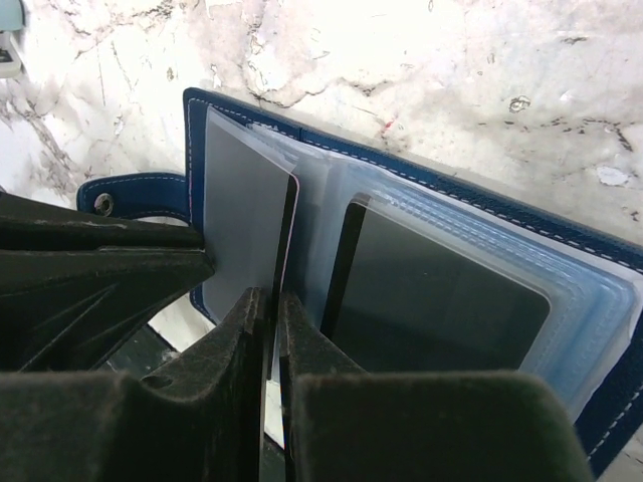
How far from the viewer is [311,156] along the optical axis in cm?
13.0

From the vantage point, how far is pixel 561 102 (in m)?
0.093

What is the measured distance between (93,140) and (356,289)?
0.629 feet

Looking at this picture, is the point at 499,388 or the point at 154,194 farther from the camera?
the point at 154,194

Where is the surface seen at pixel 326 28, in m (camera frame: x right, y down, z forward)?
(0.001, -0.060, 0.123)

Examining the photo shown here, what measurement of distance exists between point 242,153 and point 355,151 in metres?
0.043

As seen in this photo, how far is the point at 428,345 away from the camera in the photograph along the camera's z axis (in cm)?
11.7

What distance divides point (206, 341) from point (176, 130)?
11.8cm

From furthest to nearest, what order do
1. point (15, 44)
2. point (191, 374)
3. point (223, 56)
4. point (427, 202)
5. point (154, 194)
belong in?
point (15, 44)
point (154, 194)
point (223, 56)
point (427, 202)
point (191, 374)

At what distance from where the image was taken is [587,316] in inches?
3.60

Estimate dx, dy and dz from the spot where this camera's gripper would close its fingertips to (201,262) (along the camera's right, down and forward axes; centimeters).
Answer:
(-3.0, -1.1, 1.9)

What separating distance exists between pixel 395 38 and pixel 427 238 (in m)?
0.051

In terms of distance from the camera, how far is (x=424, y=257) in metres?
0.111

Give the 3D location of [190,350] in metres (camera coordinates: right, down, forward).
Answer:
(-0.028, 0.023, 0.090)

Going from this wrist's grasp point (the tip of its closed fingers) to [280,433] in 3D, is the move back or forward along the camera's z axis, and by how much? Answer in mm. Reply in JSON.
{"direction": "forward", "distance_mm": 46}

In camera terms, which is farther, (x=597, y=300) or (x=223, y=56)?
(x=223, y=56)

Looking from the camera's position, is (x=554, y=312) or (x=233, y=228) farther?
(x=233, y=228)

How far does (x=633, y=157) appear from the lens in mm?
88

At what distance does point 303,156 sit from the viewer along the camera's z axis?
0.433ft

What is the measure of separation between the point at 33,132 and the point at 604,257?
13.73 inches

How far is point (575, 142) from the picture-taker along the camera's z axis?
93 mm

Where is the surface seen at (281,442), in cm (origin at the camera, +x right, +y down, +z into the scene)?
(-1.8, 9.1, 19.5)

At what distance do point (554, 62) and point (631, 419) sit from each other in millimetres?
75

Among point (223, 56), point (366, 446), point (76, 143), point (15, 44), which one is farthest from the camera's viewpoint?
point (15, 44)

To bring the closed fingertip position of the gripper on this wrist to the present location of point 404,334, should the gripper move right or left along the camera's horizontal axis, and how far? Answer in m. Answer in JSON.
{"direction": "right", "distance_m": 0.039}

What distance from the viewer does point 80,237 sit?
154 mm

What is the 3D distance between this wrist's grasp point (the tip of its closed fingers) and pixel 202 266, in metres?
0.037
